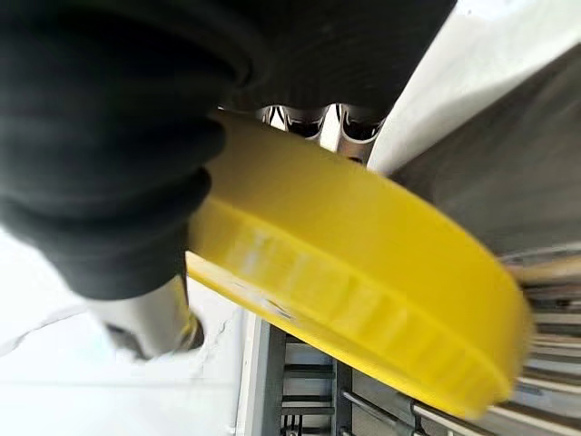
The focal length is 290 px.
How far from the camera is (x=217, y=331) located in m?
0.412

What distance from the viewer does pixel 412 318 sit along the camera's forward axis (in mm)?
71

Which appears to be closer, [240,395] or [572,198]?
[572,198]

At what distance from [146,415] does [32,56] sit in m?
0.447

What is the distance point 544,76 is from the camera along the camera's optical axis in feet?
0.333

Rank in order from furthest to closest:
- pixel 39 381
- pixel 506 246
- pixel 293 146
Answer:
pixel 39 381, pixel 506 246, pixel 293 146

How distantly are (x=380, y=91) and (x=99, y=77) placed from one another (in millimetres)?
65

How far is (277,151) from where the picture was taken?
0.072 meters

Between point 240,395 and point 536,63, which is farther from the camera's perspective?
point 240,395

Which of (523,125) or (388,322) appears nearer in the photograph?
(388,322)

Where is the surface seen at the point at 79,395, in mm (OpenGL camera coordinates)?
(-246, -203, -356)

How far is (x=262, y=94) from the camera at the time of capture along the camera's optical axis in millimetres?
73

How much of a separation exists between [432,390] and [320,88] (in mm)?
94

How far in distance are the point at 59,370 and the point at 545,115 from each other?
1.631 ft

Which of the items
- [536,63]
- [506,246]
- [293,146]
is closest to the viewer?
[293,146]

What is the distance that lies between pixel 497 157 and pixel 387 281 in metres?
0.104

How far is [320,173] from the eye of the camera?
71 mm

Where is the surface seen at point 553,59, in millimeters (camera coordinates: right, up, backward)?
(96, 60, -97)

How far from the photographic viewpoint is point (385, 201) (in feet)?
0.233

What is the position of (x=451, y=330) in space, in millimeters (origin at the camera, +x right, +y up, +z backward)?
(45, -25, -74)

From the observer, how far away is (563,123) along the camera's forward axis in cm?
10.3

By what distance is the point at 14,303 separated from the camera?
0.356 metres

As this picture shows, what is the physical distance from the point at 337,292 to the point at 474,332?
1.58 inches
